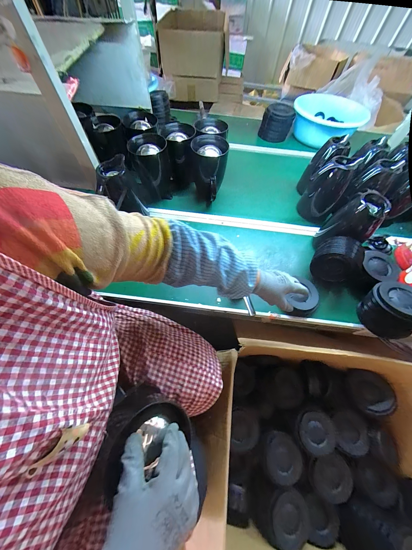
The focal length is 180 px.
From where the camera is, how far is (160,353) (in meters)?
0.379

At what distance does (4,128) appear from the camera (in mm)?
498

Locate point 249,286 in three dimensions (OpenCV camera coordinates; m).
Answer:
(0.087, 0.023, 0.369)

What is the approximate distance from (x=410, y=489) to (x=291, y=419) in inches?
13.03

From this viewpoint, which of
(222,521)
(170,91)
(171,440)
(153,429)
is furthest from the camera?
(170,91)

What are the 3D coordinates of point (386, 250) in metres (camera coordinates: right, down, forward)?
(0.654, -0.088, 0.665)

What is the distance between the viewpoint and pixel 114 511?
20.8 centimetres

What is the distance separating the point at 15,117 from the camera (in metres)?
0.474

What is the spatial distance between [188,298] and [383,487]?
0.809 metres

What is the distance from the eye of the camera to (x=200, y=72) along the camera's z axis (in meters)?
1.253

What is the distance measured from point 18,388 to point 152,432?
0.219m

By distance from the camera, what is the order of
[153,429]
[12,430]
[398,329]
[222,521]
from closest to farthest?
1. [12,430]
2. [153,429]
3. [222,521]
4. [398,329]

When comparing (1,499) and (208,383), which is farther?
(208,383)

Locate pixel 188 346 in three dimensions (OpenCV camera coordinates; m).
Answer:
(-0.039, 0.161, 0.413)

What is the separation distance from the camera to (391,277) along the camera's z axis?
55.6cm

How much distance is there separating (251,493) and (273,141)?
1.535 metres

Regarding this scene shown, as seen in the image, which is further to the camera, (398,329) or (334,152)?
(334,152)

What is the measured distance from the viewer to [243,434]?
1.998ft

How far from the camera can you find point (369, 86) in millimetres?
1379

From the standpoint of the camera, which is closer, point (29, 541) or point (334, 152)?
point (29, 541)

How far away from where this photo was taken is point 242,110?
1.573 metres

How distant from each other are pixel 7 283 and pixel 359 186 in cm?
89.0

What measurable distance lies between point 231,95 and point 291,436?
2115 millimetres
